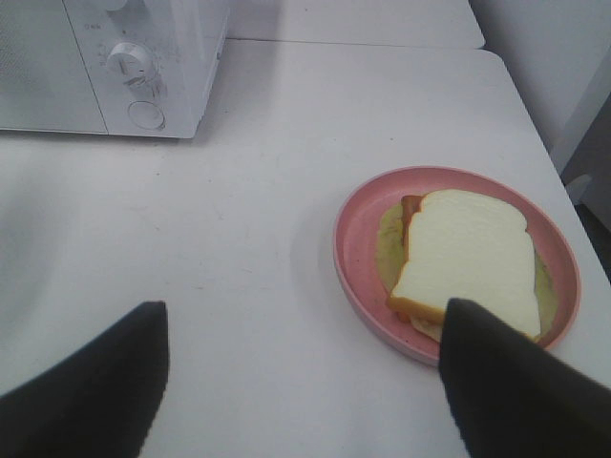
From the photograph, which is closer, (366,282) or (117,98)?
(366,282)

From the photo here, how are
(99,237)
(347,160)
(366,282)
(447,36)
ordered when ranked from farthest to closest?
(447,36)
(347,160)
(99,237)
(366,282)

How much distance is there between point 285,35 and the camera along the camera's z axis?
708mm

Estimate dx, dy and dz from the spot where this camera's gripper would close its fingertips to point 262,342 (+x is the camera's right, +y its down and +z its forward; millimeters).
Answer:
(-35, 74, 262)

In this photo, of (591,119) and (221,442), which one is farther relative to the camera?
(591,119)

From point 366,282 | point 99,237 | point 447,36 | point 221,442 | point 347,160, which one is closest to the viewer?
point 221,442

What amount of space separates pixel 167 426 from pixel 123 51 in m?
0.316

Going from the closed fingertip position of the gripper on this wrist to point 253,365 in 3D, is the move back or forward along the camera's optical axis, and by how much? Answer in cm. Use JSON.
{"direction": "forward", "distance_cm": 24.9}

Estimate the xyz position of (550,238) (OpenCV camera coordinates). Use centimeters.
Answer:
(21.8, 2.5, 42.9)

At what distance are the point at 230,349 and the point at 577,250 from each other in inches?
13.11

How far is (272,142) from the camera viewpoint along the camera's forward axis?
1.797ft

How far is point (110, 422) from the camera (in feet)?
0.284

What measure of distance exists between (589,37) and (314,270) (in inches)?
15.59

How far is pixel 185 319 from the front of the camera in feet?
1.295

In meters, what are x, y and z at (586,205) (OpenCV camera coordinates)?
(0.812, -0.014, 1.390)

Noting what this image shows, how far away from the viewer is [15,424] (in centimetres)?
6.7

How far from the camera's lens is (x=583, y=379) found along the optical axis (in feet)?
0.263

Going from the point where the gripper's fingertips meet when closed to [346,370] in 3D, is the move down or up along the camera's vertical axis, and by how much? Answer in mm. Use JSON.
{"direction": "down", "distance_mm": 92}

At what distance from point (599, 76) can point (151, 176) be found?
0.487 meters

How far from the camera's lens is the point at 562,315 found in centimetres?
38.3

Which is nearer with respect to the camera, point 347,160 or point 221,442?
point 221,442

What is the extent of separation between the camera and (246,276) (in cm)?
42.4

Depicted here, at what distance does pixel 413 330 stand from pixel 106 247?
283mm

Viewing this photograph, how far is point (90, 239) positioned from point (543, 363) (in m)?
0.435

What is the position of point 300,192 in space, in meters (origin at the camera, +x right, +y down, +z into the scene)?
(-0.005, -0.019, 0.496)

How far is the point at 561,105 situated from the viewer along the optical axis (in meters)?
0.571

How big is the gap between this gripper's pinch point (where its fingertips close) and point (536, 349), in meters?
0.052
